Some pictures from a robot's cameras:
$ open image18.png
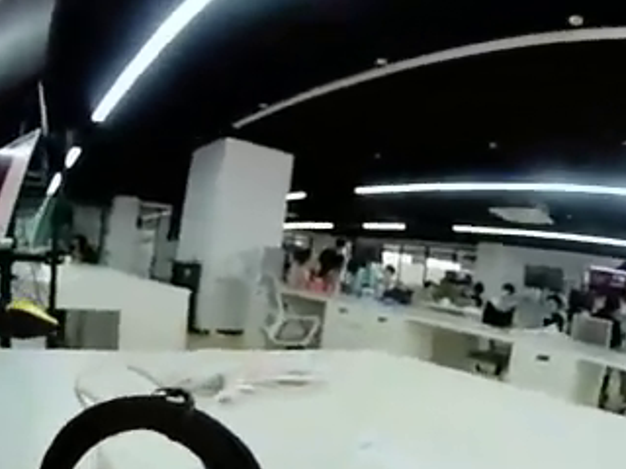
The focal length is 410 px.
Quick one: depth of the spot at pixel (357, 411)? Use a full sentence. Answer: In camera coordinates, the spot at pixel (357, 411) has a depth of 0.53 m.
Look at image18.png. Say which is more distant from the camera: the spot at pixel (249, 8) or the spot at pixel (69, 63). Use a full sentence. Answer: Of the two, the spot at pixel (249, 8) and the spot at pixel (69, 63), the farther is the spot at pixel (69, 63).
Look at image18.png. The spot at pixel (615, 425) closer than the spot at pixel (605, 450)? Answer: no
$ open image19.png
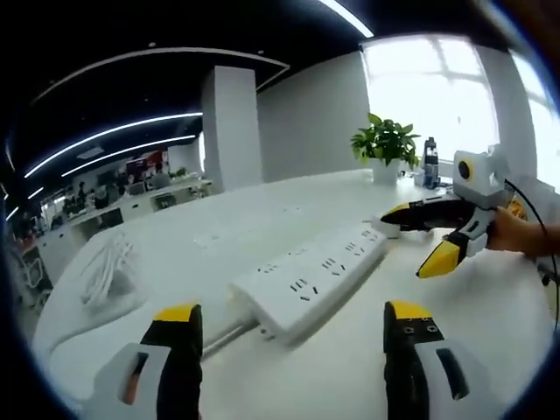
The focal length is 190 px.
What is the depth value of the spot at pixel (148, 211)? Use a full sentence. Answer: From the viewpoint of this photo, the spot at pixel (148, 211) is 1.71 m away.
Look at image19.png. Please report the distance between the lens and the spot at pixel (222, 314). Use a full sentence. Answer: The spot at pixel (222, 314) appears at a camera distance of 0.15 m.
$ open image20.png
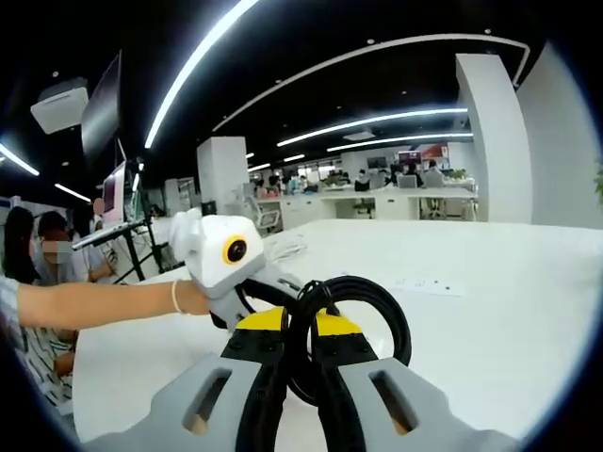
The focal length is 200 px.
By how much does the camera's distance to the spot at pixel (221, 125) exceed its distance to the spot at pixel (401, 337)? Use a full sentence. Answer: The depth gap between the spot at pixel (401, 337) and the farther spot at pixel (221, 125) is 3.80 m.
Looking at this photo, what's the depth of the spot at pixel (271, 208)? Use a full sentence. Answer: The scene depth at the spot at pixel (271, 208) is 3.59 m.
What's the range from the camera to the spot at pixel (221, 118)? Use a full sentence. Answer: From the lens, the spot at pixel (221, 118) is about 3.59 m away.
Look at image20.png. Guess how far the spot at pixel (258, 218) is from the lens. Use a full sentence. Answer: The camera is separated from the spot at pixel (258, 218) by 3.24 m.
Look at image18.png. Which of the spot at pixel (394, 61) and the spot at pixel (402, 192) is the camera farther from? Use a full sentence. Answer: Of the pair the spot at pixel (394, 61) and the spot at pixel (402, 192), the one farther out is the spot at pixel (402, 192).
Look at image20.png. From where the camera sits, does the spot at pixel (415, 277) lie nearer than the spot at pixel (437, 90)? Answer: yes
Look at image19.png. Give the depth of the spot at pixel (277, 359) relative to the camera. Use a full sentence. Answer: The distance between the lens and the spot at pixel (277, 359) is 0.12 m.
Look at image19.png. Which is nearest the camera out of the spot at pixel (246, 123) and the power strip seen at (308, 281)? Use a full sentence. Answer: Of the spot at pixel (246, 123) and the power strip seen at (308, 281), the one in front from the camera's view is the power strip seen at (308, 281).
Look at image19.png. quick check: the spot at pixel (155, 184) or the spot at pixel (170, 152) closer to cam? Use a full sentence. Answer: Measured from the camera, the closer of the spot at pixel (155, 184) and the spot at pixel (170, 152) is the spot at pixel (155, 184).
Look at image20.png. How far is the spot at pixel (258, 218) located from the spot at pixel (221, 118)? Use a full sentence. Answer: The spot at pixel (258, 218) and the spot at pixel (221, 118) sit about 2.44 m from each other.
